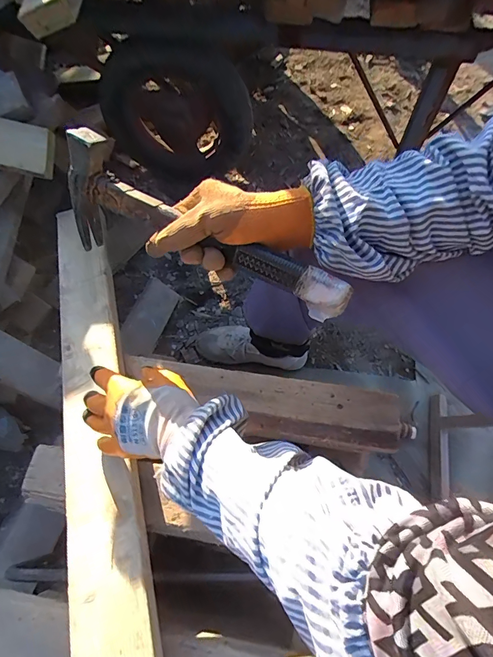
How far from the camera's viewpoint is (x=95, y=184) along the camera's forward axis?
41.9 centimetres

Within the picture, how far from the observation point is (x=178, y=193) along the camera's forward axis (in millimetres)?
1195

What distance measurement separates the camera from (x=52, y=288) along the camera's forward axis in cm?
97.1

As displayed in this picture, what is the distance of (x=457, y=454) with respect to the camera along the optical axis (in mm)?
808

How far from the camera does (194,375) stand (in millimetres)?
597

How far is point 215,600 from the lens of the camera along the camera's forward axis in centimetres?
52.8

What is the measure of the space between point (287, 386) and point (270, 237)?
27.4cm

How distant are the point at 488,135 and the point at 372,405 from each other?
371mm

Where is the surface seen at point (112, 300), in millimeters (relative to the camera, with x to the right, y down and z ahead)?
(-231, -49, 648)

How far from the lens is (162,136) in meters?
1.12

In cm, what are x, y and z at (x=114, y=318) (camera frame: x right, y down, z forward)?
(-22.4, -1.6, 63.9)

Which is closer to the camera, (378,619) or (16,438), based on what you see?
(378,619)

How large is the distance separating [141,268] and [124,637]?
0.86 m

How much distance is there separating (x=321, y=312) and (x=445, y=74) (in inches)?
26.78

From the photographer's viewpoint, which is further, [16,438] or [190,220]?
[16,438]

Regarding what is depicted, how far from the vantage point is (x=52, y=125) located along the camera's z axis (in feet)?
2.73

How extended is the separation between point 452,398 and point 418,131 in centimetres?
60.4

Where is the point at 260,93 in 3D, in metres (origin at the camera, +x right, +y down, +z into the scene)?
(0.045, -0.785, 1.256)

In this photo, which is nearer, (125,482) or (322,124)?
(125,482)

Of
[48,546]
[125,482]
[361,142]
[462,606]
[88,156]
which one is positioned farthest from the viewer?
[361,142]

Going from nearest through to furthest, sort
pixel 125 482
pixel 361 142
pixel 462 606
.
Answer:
pixel 462 606 → pixel 125 482 → pixel 361 142

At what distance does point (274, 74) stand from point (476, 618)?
4.912 feet

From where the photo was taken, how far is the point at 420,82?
1.24 meters
